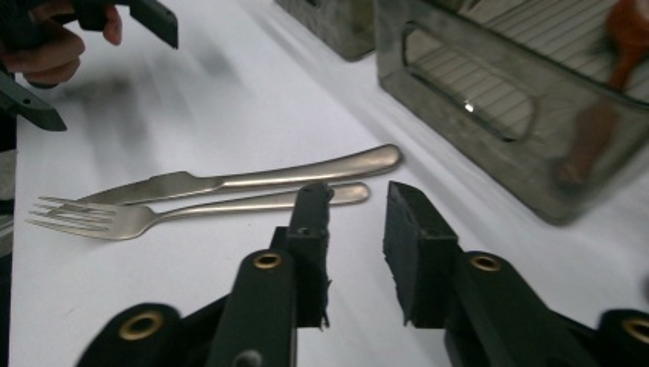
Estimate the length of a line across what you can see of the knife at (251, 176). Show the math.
Physical size ≈ 21.2 cm
Edges: (80, 199), (401, 157)
Apparent size = √((401 − 80)² + (199 − 157)²) = 324 px
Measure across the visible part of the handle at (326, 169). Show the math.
Physical size ≈ 11.0 cm
Edges: (219, 190), (400, 155)
Apparent size = √((400 − 219)² + (190 − 155)²) = 184 px
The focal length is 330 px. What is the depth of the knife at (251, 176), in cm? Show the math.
Distance from the camera = focal length × physical size ÷ apparent size = 330 × 21.2 ÷ 324 = 21.6 cm
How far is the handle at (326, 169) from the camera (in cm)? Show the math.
Distance from the camera = focal length × physical size ÷ apparent size = 330 × 11.0 ÷ 184 = 19.7 cm
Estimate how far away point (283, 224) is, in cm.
18.4
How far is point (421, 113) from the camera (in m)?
0.204
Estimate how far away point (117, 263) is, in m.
0.189
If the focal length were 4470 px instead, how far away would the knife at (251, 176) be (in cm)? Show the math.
Distance from the camera = focal length × physical size ÷ apparent size = 4470 × 21.2 ÷ 324 = 292.5 cm
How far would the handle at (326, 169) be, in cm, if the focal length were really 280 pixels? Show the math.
Distance from the camera = focal length × physical size ÷ apparent size = 280 × 11.0 ÷ 184 = 16.7 cm
